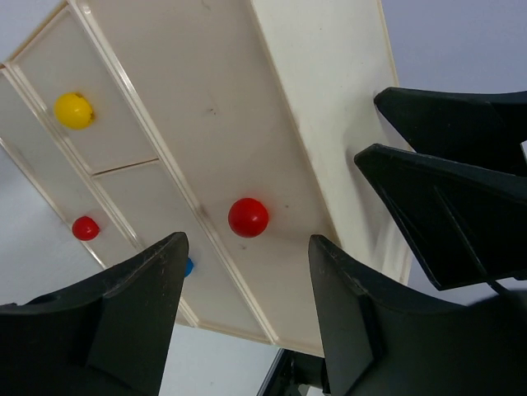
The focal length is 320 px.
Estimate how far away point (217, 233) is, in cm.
18.0
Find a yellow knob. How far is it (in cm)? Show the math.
Position in the image: (72, 110)
Endpoints: (61, 124), (86, 99)
Apparent span = √((86 − 61)² + (124 − 99)²) = 35 px
Actual span ≈ 1.9 cm
Distance = focal length × actual span / apparent span = 320 × 1.9 / 35 = 17.4 cm
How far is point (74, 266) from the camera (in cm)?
27.2
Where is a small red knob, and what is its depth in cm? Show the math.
Position in the image: (85, 227)
Endpoints: (75, 220), (94, 238)
Apparent span = √((94 − 75)² + (238 − 220)²) = 26 px
Actual span ≈ 1.9 cm
Distance = focal length × actual span / apparent span = 320 × 1.9 / 26 = 23.4 cm
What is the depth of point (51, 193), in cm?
24.7
